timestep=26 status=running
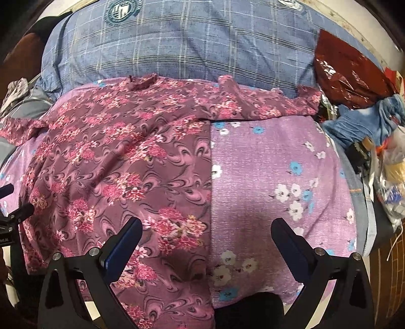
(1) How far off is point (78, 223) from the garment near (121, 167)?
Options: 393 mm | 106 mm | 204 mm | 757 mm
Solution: 106 mm
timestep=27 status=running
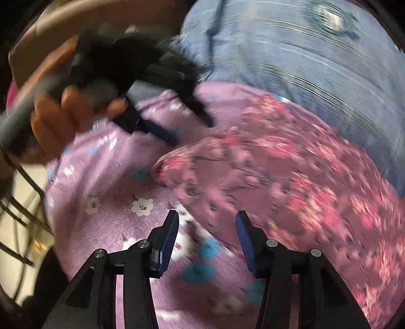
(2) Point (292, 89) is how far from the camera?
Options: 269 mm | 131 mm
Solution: 269 mm
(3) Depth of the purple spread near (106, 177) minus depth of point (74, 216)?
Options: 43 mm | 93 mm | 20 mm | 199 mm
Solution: 43 mm
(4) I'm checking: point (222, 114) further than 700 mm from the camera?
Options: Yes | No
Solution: No
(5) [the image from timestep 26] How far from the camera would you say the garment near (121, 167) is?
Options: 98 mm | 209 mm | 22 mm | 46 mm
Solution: 209 mm
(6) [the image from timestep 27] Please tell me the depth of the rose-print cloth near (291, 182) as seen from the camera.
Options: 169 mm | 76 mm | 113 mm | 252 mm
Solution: 169 mm
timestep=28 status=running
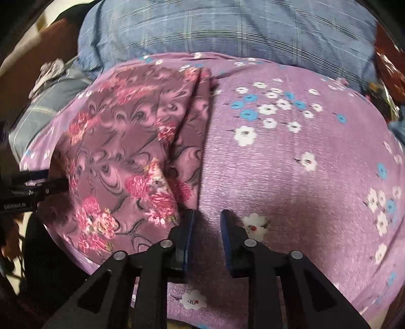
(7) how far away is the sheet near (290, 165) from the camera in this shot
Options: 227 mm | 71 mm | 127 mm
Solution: 127 mm
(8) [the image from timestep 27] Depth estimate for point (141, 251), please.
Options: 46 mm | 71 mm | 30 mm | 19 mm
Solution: 71 mm
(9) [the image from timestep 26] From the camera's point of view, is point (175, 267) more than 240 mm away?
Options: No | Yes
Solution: No
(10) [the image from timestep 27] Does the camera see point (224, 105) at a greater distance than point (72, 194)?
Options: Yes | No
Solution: Yes
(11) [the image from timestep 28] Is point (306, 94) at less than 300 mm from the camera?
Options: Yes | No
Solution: Yes
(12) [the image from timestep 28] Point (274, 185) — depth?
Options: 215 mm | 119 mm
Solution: 119 mm
